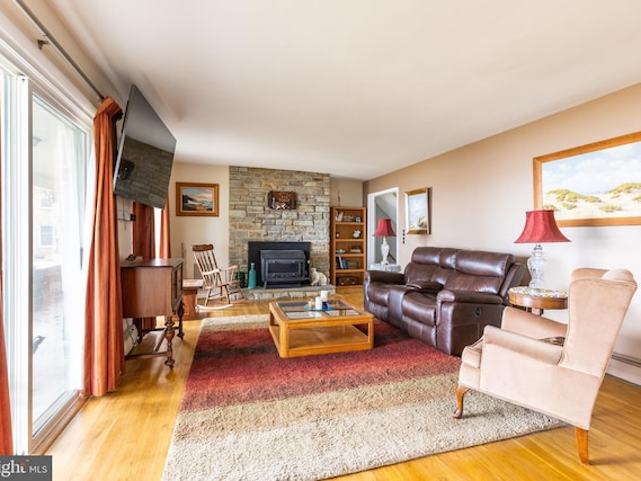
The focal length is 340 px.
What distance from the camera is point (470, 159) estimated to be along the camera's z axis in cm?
439

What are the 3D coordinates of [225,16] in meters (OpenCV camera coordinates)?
(-0.52, -1.25, 1.90)

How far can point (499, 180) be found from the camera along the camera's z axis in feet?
12.8

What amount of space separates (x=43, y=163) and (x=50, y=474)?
5.40 ft

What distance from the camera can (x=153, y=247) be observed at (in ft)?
13.1

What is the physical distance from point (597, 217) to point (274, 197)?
484 cm

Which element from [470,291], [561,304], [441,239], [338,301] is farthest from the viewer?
[441,239]

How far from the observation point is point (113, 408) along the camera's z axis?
88.2 inches

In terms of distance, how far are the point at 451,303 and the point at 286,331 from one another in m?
1.51

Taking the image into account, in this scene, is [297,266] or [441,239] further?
[297,266]

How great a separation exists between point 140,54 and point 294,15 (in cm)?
120

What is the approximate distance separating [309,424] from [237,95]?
264 centimetres

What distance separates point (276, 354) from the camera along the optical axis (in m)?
3.16

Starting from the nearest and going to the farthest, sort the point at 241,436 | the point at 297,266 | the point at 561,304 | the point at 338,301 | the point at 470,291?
the point at 241,436 < the point at 561,304 < the point at 470,291 < the point at 338,301 < the point at 297,266

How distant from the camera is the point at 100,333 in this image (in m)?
2.35

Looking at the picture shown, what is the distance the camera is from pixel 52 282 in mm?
2244

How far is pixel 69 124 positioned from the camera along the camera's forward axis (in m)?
2.38

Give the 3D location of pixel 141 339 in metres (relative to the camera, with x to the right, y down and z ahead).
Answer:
(-1.83, 1.02, 3.53)

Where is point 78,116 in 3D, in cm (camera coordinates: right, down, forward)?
(-165, -85, 237)

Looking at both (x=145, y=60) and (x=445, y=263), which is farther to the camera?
(x=445, y=263)

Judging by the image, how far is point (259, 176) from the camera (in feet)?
20.7

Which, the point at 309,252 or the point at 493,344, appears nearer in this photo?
the point at 493,344

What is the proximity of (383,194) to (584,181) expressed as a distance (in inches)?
160
